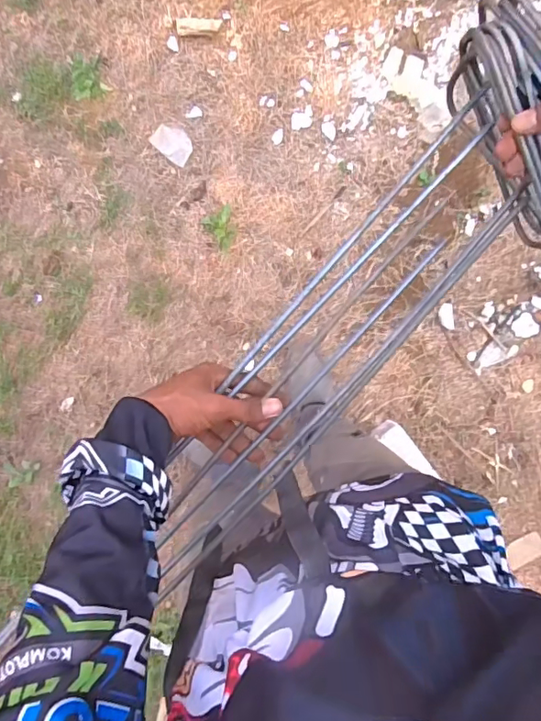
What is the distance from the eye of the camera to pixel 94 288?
121.7 centimetres

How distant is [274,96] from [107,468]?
0.996 meters

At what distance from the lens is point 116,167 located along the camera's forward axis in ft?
3.824

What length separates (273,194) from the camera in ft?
3.781

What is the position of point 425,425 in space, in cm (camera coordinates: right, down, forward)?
(38.2, 16.0, 127.0)

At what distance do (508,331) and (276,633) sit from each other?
1.106 meters

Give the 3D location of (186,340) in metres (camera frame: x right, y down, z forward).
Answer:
(-0.205, -0.048, 1.254)

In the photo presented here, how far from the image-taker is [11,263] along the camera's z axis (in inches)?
47.26

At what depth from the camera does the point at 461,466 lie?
50.20 inches

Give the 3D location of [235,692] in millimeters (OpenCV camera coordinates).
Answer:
(-20, 187, 290)

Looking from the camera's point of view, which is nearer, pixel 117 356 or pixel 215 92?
pixel 215 92

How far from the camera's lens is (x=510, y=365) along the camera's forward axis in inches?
49.38

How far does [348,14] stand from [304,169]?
31.4cm

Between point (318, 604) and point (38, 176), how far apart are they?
1154 mm

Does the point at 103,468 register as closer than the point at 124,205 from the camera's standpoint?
Yes

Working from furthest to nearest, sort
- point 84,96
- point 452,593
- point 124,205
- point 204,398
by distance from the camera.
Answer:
1. point 124,205
2. point 84,96
3. point 204,398
4. point 452,593

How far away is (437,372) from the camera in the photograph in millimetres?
1254

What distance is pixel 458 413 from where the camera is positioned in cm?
126.8

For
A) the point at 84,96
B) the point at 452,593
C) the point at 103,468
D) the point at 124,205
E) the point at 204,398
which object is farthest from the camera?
the point at 124,205

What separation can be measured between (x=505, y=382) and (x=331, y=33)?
88.1 cm

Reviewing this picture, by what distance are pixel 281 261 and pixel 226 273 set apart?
13.6 cm

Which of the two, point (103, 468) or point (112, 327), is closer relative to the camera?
point (103, 468)

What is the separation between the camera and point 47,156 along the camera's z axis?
1.157 metres
